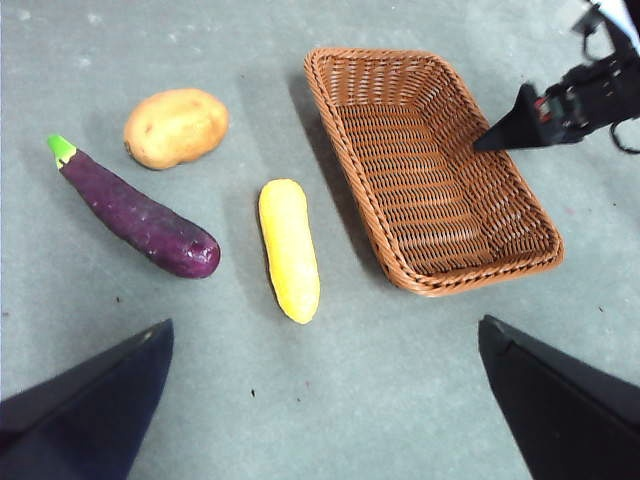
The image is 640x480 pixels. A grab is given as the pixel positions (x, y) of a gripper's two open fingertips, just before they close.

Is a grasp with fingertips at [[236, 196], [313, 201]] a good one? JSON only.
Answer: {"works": false, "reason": "off_balance"}

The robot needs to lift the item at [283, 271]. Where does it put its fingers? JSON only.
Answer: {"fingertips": [[251, 255], [317, 254]]}

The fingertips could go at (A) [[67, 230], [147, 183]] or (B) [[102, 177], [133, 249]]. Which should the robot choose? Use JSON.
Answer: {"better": "A", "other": "too_narrow"}

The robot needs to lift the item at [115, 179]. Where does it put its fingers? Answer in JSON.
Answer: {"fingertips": [[72, 229], [187, 215]]}

